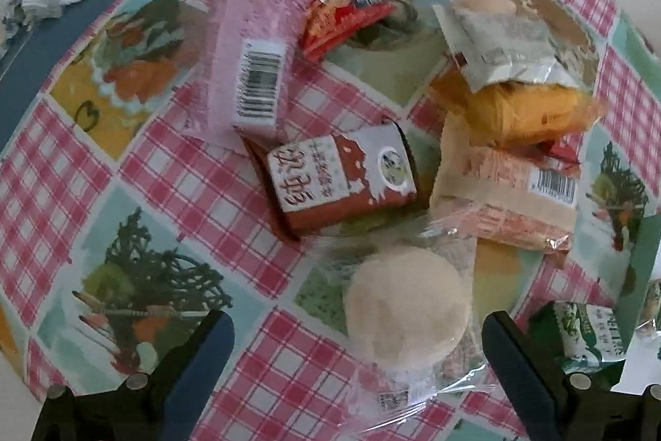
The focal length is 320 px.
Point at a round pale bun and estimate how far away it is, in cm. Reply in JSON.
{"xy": [408, 301], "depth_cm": 13.1}
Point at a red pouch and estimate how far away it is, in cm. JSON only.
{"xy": [344, 8], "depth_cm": 16.2}
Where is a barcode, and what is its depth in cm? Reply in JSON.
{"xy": [259, 66], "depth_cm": 13.1}
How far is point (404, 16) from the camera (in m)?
0.191
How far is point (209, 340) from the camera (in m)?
0.087
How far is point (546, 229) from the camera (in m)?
0.156
